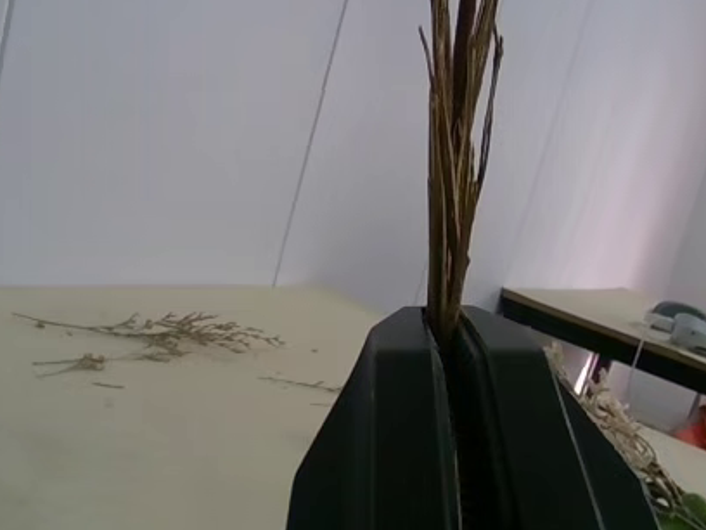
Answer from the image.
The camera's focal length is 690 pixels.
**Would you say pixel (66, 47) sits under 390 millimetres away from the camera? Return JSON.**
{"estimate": false}

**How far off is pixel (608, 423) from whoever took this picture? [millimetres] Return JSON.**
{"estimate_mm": 414}

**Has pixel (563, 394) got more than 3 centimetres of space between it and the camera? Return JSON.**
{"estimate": true}

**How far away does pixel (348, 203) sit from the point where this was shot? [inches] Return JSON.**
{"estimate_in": 35.9}

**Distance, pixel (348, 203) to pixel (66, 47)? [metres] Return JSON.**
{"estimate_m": 0.422}

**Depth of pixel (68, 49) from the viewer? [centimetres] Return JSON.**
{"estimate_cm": 56.9}

